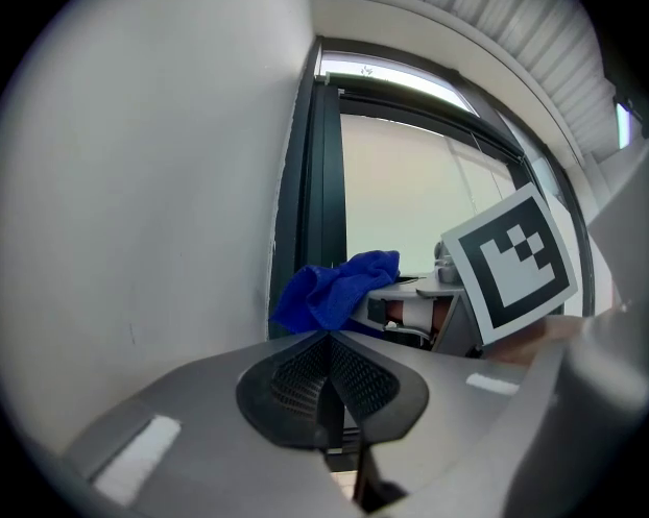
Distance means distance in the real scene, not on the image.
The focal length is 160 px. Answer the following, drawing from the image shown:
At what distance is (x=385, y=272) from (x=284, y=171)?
7.64 inches

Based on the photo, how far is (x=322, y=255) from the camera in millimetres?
201

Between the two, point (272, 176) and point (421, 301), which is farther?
point (272, 176)

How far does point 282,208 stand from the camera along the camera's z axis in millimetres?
199

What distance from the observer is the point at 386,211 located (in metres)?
0.312

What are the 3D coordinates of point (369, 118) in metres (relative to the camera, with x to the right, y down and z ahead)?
(0.135, -0.419, 0.366)

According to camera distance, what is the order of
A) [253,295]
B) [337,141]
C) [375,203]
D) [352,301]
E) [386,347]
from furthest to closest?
[375,203], [337,141], [253,295], [352,301], [386,347]

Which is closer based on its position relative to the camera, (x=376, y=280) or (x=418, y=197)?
(x=376, y=280)

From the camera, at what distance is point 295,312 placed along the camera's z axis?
14.2 cm

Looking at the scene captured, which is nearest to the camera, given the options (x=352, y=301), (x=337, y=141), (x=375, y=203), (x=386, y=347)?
(x=386, y=347)

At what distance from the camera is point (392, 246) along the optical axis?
0.978ft

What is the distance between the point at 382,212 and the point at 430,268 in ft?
0.510

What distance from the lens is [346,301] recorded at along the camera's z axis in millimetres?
127

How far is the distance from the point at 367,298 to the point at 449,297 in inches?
2.37

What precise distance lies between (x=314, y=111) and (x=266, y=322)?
39.7 centimetres

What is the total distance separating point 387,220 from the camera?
0.308 metres

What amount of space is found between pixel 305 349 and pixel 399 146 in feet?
1.625

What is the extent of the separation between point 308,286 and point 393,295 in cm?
7.1

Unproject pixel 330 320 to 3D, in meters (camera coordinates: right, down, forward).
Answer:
(0.005, 0.053, 0.131)

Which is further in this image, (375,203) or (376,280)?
(375,203)

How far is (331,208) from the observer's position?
21.3 centimetres

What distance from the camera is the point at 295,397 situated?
0.069 m

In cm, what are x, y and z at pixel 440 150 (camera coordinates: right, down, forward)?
(35.7, -33.3, 36.0)
